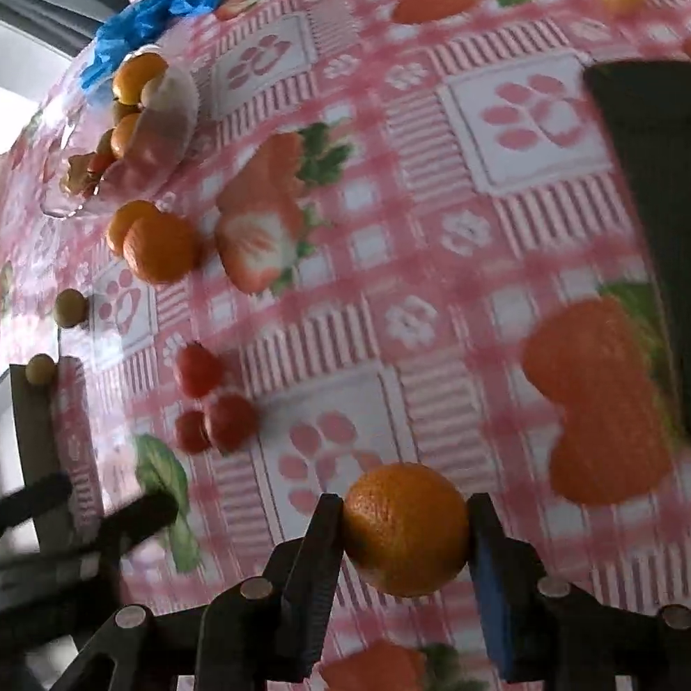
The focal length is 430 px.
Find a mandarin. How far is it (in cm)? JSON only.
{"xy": [407, 529], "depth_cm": 10.0}
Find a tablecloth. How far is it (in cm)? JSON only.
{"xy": [414, 259], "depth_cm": 16.8}
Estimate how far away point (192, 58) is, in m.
0.221
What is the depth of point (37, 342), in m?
0.269
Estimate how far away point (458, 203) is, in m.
0.162
